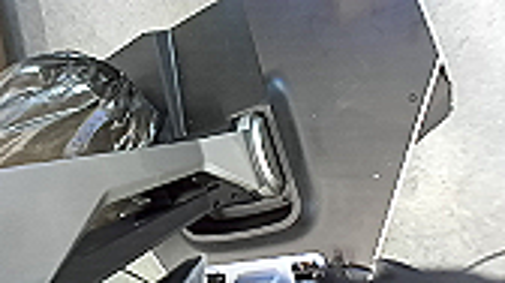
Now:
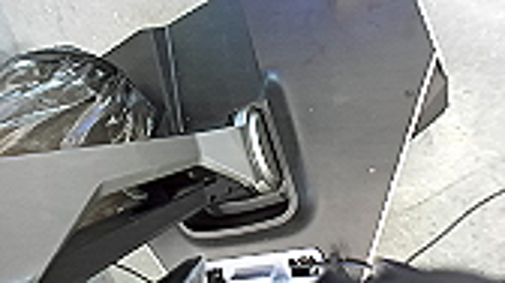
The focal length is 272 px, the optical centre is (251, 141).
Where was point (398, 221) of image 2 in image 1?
hidden
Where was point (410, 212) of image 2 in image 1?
hidden
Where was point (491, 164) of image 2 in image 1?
[462, 224]
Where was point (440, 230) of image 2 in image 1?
hidden
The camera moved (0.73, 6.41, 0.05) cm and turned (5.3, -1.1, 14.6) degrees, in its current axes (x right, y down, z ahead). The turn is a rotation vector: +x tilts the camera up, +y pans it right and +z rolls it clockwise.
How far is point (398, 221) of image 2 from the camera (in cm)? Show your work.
Same point in image 1: hidden, so can't triangulate
Depth: about 64.3 cm
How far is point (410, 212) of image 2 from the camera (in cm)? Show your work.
Same point in image 1: hidden, so can't triangulate
Depth: about 63.2 cm
